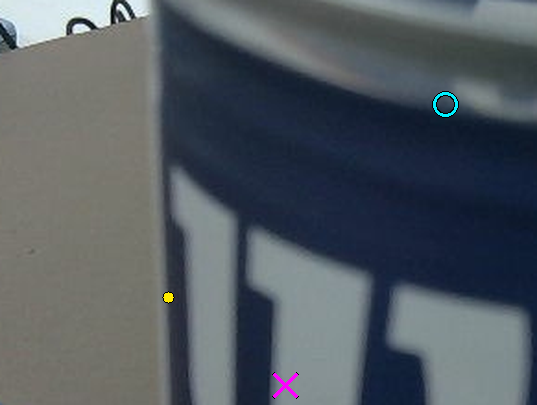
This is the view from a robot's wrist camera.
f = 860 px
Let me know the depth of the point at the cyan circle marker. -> 67 millimeters
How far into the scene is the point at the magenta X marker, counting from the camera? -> 67 millimeters
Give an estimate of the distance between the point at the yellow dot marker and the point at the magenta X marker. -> 20 millimeters
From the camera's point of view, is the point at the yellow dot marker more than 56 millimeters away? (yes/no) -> Yes
